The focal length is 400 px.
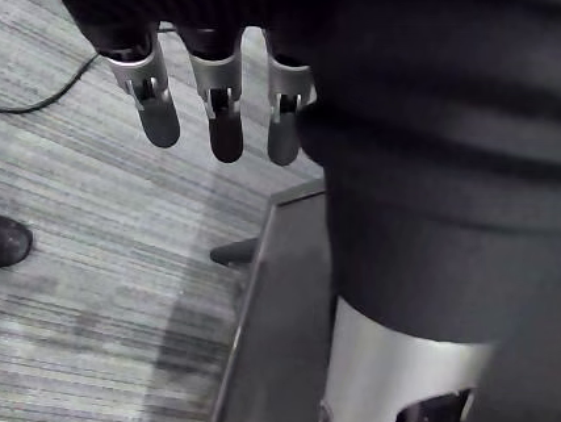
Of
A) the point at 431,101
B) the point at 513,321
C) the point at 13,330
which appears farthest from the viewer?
the point at 13,330

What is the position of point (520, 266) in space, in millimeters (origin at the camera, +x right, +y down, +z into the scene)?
(38, 9, 60)

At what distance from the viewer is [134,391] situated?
59.1 centimetres

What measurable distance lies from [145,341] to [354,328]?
0.593 meters

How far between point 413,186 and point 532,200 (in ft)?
0.054

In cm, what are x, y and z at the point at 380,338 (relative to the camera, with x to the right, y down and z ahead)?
(1.9, 2.4, 7.3)

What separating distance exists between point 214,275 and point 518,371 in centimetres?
52.6

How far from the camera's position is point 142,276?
1.978ft

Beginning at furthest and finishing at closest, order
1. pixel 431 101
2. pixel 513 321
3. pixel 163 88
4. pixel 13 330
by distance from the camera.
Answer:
pixel 13 330
pixel 163 88
pixel 513 321
pixel 431 101

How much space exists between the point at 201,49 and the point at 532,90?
119 mm

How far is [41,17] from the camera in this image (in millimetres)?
559

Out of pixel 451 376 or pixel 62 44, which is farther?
pixel 62 44

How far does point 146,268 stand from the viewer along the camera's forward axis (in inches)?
23.87

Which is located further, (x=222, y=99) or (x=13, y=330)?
(x=13, y=330)

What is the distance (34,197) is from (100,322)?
0.192m

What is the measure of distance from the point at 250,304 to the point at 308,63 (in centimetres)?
37.2

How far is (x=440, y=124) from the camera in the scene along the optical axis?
0.050 m

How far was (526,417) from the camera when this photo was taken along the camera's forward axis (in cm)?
16.8

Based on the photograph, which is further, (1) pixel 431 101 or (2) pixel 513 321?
(2) pixel 513 321

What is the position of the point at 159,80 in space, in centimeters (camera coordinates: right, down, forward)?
(-4.3, -4.6, 14.2)

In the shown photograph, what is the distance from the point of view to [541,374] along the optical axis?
0.549 ft

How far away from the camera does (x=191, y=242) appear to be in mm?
639

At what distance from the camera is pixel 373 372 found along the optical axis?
0.078m
